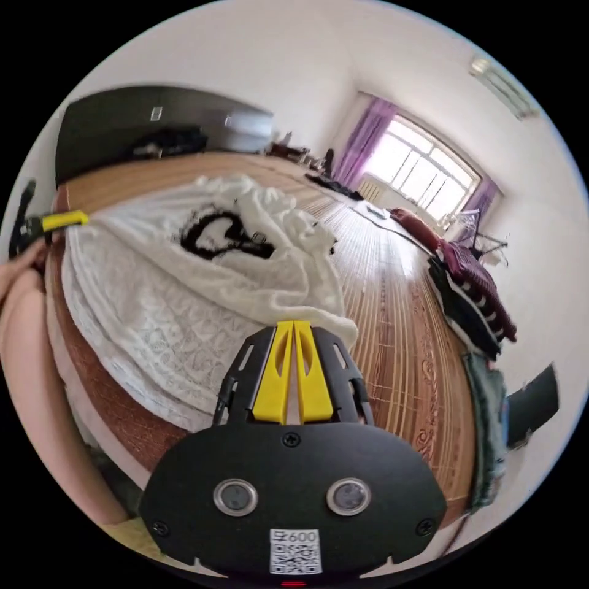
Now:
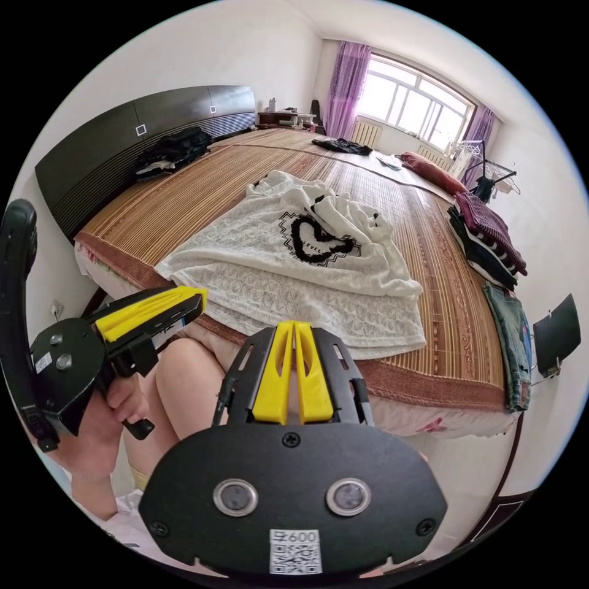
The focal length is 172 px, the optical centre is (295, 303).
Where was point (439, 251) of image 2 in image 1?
[407, 297]
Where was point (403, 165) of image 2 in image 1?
[390, 217]
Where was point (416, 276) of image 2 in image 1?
[362, 319]
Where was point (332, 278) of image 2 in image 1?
[198, 275]
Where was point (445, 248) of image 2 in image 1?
[416, 296]
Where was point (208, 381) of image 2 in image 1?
out of view
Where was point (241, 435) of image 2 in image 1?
on the gripper
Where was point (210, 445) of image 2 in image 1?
on the gripper
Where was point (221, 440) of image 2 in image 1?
on the gripper
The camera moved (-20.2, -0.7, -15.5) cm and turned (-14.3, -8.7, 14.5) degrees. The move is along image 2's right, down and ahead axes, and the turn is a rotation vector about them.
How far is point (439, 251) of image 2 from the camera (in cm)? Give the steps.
Match in image 1: (407, 297)
Lens distortion: too large to triangulate
Depth by eye ~ 51.6 cm
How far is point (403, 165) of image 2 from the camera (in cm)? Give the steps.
Match in image 1: (390, 217)
Lens distortion: too large to triangulate
Depth by eye ~ 109.1 cm
